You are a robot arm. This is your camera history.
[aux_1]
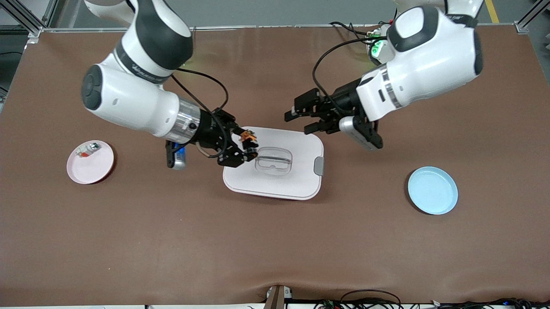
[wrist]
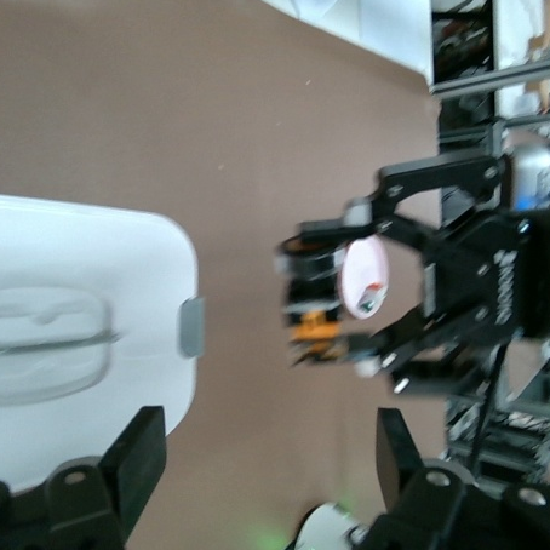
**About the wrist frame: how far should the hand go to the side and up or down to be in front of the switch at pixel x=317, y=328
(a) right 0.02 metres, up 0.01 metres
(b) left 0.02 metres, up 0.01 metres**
(a) right 0.02 metres, up 0.01 metres

